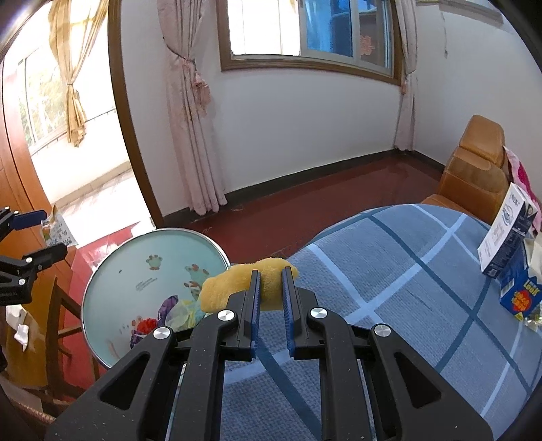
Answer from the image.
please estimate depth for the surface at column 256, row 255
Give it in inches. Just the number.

42.3

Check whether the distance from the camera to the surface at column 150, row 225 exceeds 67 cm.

Yes

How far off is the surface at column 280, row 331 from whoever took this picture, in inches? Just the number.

6.4

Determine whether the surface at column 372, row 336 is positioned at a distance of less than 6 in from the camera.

Yes

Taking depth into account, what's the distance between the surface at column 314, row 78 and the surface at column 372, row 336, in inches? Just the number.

59.3

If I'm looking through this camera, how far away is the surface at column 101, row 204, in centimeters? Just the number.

164.3

